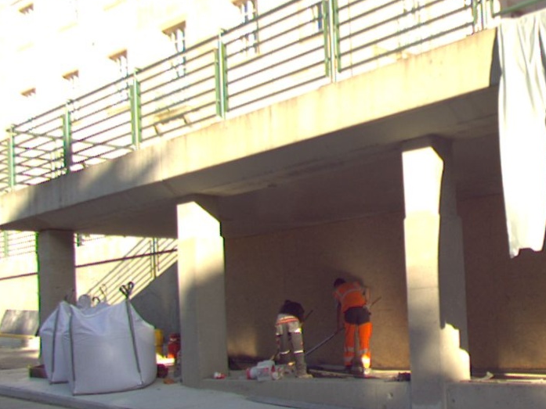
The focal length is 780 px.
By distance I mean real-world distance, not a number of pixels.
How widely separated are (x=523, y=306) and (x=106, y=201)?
20.5 feet

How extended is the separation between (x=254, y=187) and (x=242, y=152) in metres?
0.85

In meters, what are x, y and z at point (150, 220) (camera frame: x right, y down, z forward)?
(-1.92, 0.27, 13.41)

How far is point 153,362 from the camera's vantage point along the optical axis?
11159mm

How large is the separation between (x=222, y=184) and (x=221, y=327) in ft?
6.39

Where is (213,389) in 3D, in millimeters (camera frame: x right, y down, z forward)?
(-739, 2314, 10188)

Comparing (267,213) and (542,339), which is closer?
(542,339)

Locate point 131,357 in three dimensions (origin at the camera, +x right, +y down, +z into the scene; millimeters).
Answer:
(-1822, 1994, 10832)

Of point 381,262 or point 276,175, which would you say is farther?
point 381,262

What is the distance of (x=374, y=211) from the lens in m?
13.0

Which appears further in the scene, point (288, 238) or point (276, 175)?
point (288, 238)

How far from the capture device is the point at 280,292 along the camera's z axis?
15597 millimetres

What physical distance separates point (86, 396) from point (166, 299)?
29.5 ft

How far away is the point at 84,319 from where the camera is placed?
12236 mm

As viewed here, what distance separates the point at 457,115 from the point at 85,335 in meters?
5.97

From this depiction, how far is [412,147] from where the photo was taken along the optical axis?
7.78 meters

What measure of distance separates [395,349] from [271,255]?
3.72 metres

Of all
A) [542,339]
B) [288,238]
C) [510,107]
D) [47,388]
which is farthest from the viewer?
[288,238]

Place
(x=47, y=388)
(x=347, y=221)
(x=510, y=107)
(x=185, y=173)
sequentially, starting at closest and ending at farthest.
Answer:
1. (x=510, y=107)
2. (x=185, y=173)
3. (x=47, y=388)
4. (x=347, y=221)

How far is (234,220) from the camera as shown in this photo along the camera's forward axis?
1378 cm

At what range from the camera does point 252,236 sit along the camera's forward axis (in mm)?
15852

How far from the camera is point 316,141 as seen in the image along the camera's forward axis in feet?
27.3

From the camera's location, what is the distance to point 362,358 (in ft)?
42.6
